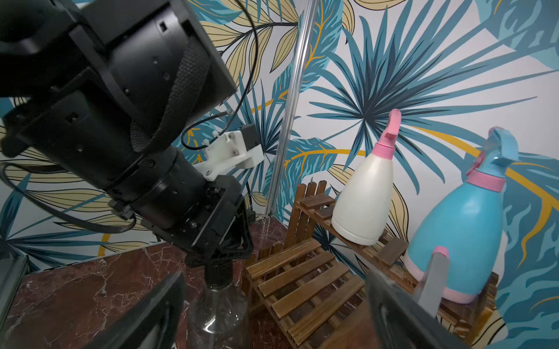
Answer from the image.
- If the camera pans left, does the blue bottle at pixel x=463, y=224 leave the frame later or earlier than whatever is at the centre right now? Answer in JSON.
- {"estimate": "earlier"}
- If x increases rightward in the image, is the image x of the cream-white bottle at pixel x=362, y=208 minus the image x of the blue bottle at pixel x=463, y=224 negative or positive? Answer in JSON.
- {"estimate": "negative"}
